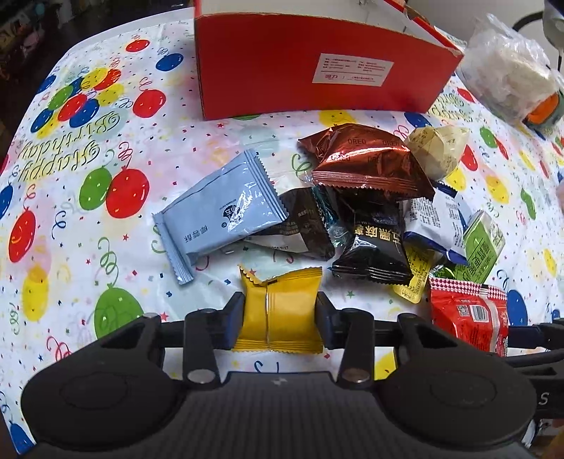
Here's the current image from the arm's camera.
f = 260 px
nearer item, the yellow packet seen at [280, 311] vs the red box seen at [282, 71]: the yellow packet
closer: the spot at [303, 256] or the spot at [408, 102]: the spot at [303, 256]
depth of the spot at [290, 361]: 16 cm
distance camera to the worktop seen at [88, 247]: 17 cm
the spot at [305, 235] observed depth: 16 cm
